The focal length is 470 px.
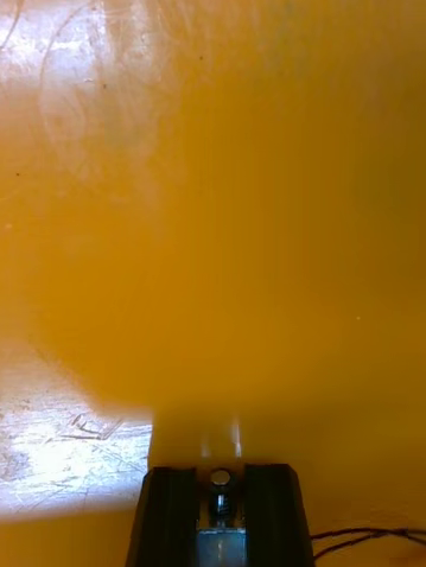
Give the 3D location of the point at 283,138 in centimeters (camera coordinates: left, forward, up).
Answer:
(-1.1, 7.2, 2.3)

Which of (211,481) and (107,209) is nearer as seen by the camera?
(107,209)

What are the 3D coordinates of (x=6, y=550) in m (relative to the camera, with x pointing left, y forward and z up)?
(0.046, 0.107, -0.060)

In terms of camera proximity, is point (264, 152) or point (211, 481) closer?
point (264, 152)

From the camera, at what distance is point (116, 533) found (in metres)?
0.10

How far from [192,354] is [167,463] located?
0.087 feet

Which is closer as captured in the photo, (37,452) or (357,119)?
(357,119)

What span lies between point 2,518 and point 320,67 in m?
0.11

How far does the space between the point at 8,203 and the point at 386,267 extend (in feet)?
0.21

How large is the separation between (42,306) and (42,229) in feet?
0.05

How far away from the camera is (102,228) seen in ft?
0.26

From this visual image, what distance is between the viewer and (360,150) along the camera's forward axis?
72 mm

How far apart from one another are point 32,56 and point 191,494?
81 millimetres

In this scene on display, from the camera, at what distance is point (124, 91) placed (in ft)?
0.23

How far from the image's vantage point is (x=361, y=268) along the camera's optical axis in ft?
0.26

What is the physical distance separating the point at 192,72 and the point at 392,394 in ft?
0.23

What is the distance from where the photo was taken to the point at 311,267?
8.0 centimetres

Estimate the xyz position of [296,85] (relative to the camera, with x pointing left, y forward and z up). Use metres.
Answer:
(-0.013, 0.069, 0.030)

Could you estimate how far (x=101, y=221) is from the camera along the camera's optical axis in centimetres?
7.7

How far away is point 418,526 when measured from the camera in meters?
0.10

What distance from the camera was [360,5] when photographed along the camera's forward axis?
6.5 centimetres
